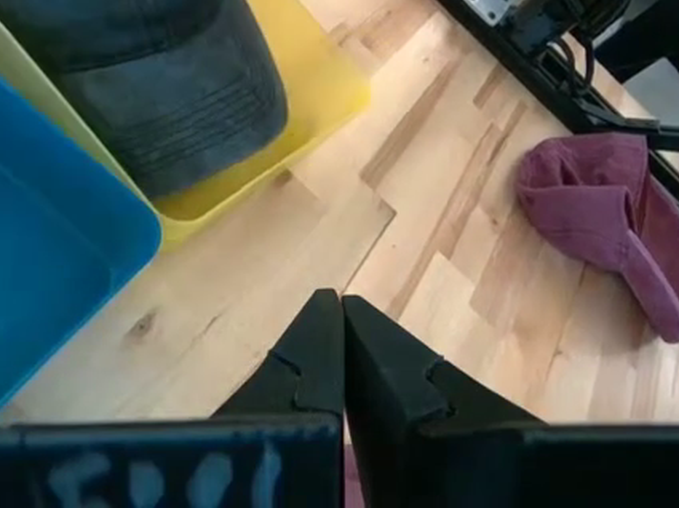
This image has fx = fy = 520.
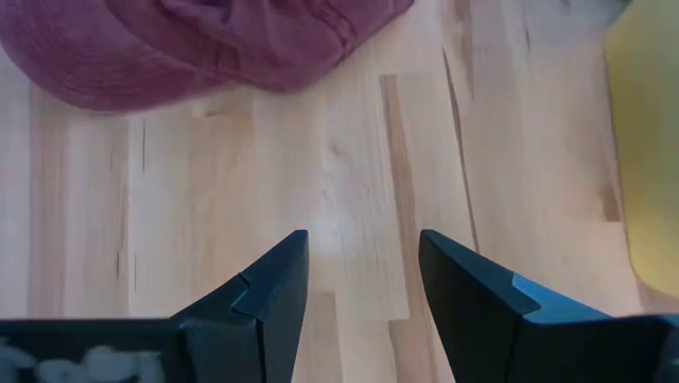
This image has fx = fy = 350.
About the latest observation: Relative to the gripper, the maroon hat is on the left.
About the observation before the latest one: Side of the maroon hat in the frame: right.
